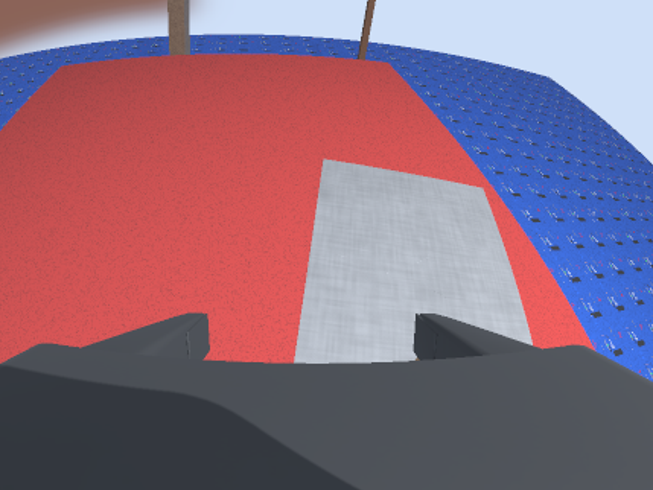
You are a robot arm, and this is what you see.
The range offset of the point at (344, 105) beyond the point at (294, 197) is 21.2 centimeters.
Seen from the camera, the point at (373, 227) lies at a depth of 45.9 centimeters.
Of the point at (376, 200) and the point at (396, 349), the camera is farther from the point at (376, 200).
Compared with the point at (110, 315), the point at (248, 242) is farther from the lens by 9.3 centimeters.
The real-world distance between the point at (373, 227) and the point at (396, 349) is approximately 16.3 centimeters.
